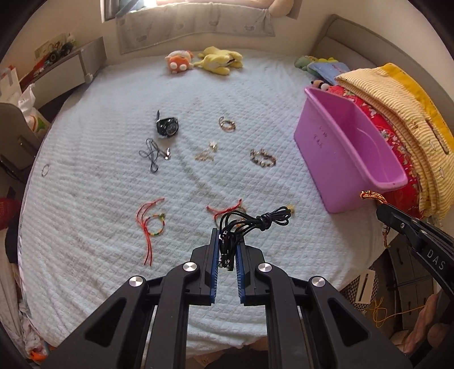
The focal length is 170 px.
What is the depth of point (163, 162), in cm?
43.2
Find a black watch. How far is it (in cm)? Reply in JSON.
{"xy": [167, 126], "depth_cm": 45.0}
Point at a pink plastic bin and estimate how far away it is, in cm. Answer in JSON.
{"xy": [349, 159], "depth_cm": 29.8}
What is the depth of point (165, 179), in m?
0.406
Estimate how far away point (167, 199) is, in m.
0.381
